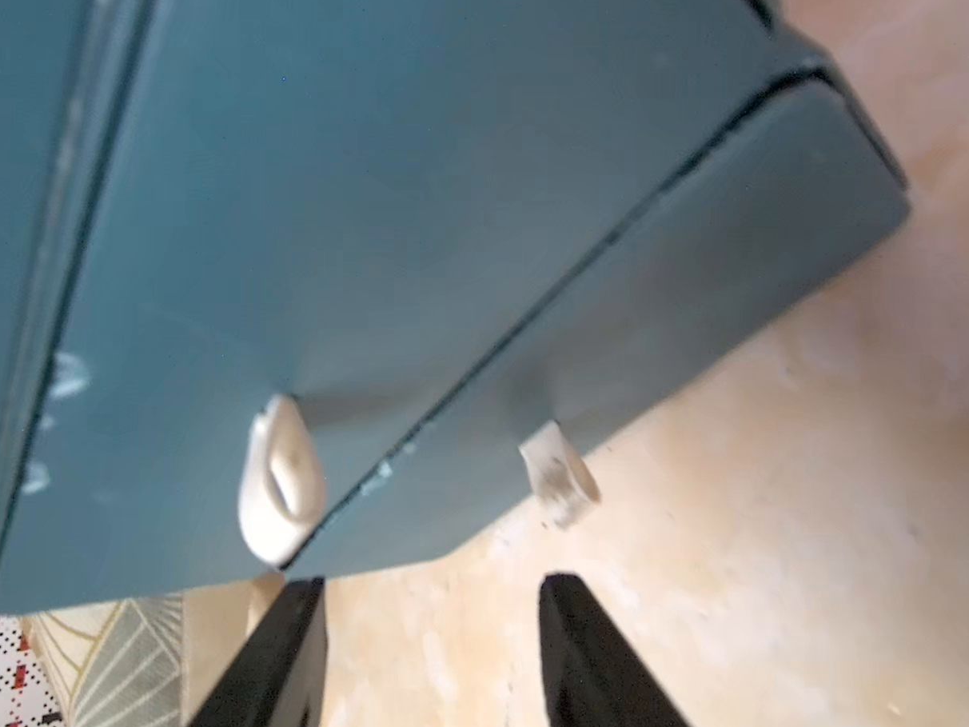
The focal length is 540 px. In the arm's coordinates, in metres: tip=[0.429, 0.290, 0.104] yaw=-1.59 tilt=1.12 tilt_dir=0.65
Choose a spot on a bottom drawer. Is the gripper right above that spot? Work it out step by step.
Bottom drawer: pixel (710, 287)
Where the gripper would land: (686, 581)
Error right in the picture ≈ 0.036 m
Error up in the picture ≈ 0.060 m
Picture right, in the arm's axes = (cos(yaw), sin(yaw)) = (cos(-1.59), sin(-1.59)) = (-0.019, -1.000)
Picture up, in the arm's axes = (-sin(yaw), cos(yaw)) = (1.000, -0.019)
Move = error right × picture right + error up × picture up = 0.036 × (-0.019, -1.000) + 0.060 × (1.000, -0.019) = (0.059, -0.037) m
Target = tip + move = (0.429, 0.290) + (0.059, -0.037) = (0.488, 0.253) m
Length of the move = √(0.059² + (-0.037)²) = 0.070 m
Lined up (within 0.02 m)? 0.070 ≥ 0.02, so no
